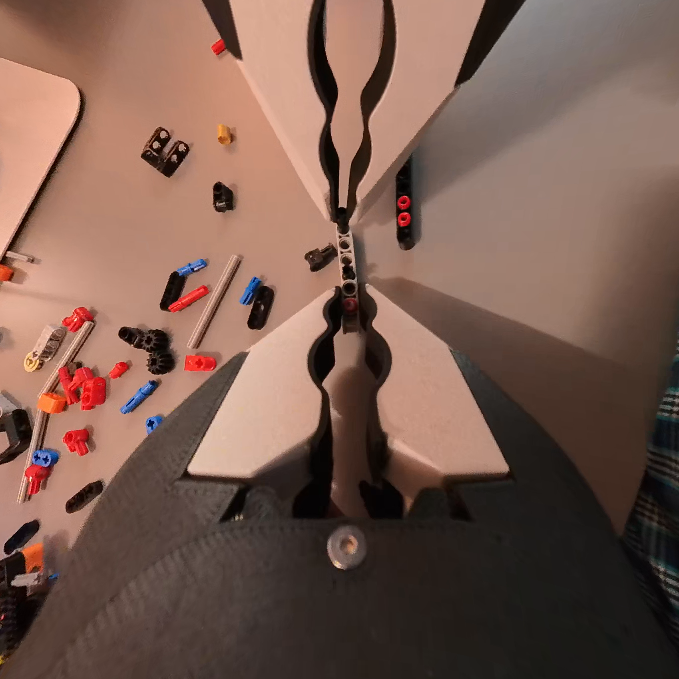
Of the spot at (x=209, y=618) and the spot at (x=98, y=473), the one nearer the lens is the spot at (x=209, y=618).
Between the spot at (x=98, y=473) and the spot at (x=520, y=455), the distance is 21.5 cm.
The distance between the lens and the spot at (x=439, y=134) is 15.0 cm.
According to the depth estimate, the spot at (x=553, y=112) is 13.5 cm from the camera.
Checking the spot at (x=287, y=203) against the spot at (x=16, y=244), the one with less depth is the spot at (x=287, y=203).
